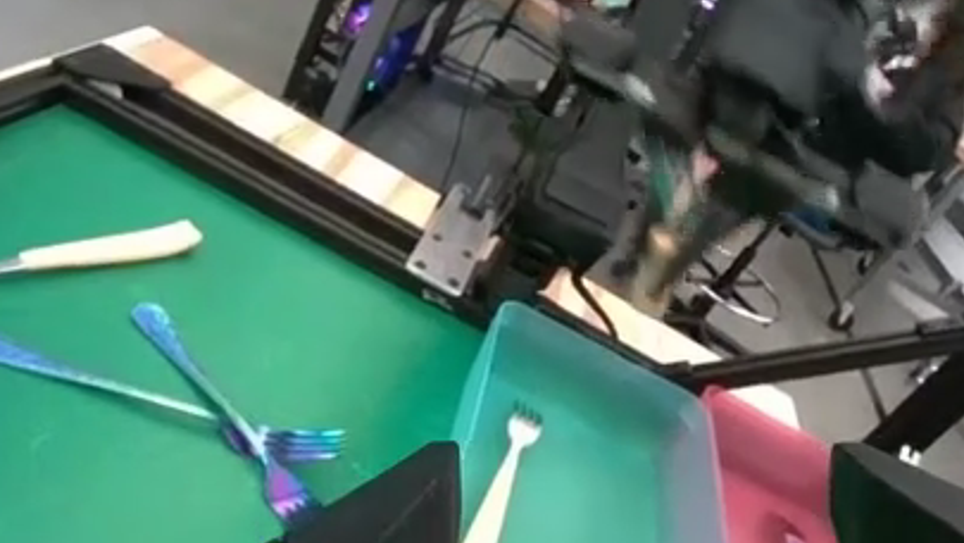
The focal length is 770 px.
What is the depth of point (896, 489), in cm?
8.9
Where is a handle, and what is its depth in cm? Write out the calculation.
Pixel: (165, 241)
Endpoints: (23, 267), (201, 233)
Apparent size = √((201 - 23)² + (267 - 233)²) = 181 px
True size ≈ 10.9 cm
Distance from the camera = focal length × true size / apparent size = 770 × 10.9 / 181 = 46.4 cm
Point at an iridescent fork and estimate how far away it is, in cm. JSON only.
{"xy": [286, 494], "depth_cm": 41.9}
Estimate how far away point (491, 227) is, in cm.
72.3
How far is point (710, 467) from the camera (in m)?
0.530
